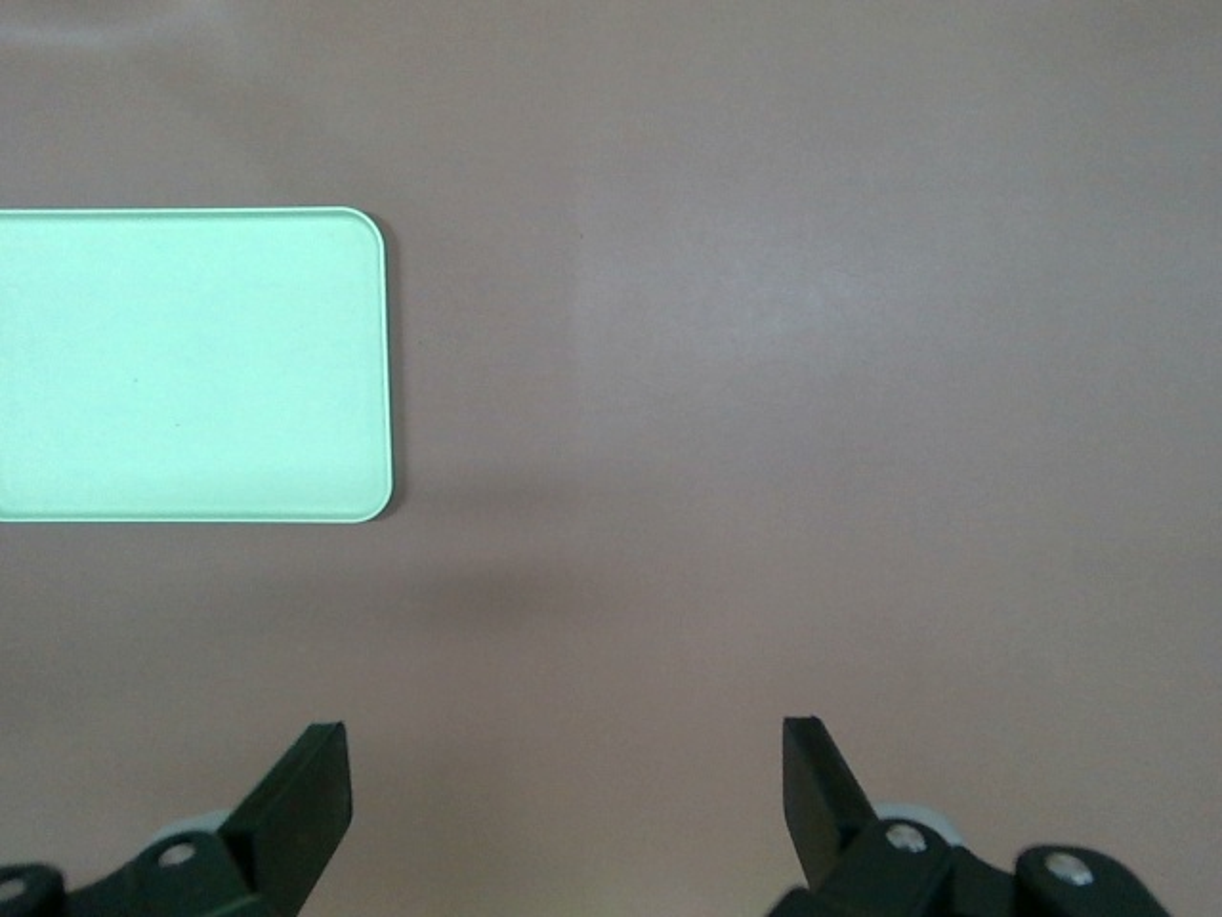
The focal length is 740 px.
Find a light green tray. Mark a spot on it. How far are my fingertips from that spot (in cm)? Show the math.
Where the fingertips would meet: at (567, 730), depth ~ 16.4 cm
Light green tray: at (193, 354), depth ~ 63.2 cm
Forward = object depth - fingertip depth = 63.2 - 16.4 = 46.8 cm
Right of the fingertips ~ -35.3 cm
Down from the fingertips ~ -15.2 cm
Distance = sqrt(forward**2 + right**2 + down**2) = sqrt(46.8**2 + (-35.3)**2 + (-15.2)**2) = 60.6 cm
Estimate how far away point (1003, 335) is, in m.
0.62
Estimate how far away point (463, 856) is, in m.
0.68
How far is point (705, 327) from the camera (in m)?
0.62
